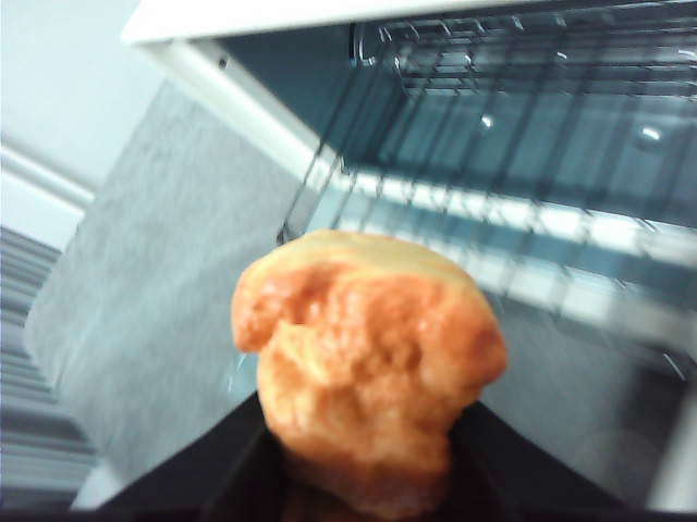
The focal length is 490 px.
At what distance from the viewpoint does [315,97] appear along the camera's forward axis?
1.080 ft

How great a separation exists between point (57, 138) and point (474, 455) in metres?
1.425

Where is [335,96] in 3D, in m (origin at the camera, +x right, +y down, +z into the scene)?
(-0.015, -0.114, 0.343)

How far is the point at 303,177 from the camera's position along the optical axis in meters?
0.365

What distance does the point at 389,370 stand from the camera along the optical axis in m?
0.079

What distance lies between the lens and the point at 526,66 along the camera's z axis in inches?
12.26

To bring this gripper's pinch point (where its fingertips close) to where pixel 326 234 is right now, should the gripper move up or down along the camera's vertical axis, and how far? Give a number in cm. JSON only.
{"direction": "up", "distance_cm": 3.5}

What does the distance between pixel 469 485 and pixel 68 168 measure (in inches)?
56.61

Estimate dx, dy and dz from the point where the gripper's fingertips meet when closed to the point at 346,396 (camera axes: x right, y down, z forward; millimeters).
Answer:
(-3, -8, -45)

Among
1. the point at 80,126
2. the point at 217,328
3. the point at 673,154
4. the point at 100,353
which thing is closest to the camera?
the point at 673,154

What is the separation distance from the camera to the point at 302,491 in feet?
0.282

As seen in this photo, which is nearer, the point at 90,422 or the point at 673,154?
the point at 673,154

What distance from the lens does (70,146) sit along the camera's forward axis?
49.51 inches

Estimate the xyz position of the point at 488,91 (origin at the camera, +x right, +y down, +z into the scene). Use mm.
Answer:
(89, -114, 336)

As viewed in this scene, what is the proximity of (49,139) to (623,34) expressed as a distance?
1329 mm

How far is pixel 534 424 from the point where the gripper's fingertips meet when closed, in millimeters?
175

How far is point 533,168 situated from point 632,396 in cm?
13.9

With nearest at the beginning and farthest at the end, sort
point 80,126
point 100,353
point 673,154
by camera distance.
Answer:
point 673,154
point 100,353
point 80,126

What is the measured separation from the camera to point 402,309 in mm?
80

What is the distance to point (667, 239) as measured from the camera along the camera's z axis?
207 mm

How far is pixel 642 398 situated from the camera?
0.780 feet

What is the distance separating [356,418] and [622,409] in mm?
212

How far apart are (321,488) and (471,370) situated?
0.033 meters

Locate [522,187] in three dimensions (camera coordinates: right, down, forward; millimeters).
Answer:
(101, -44, 300)

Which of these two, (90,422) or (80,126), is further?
(80,126)

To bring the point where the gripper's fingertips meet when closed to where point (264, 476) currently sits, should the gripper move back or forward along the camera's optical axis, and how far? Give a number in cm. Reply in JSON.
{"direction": "back", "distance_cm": 3.5}

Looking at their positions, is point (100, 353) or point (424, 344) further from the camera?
point (100, 353)
